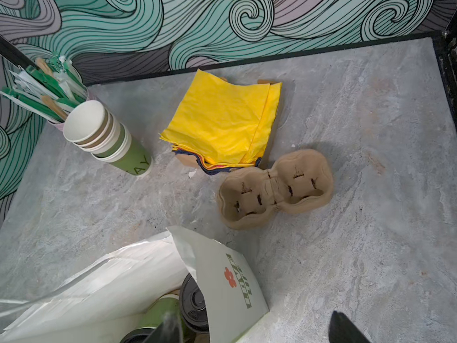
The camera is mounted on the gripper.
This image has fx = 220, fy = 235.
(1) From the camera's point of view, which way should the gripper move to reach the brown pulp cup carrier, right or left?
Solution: Right.
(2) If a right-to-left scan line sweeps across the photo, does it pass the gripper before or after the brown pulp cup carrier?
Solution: After.
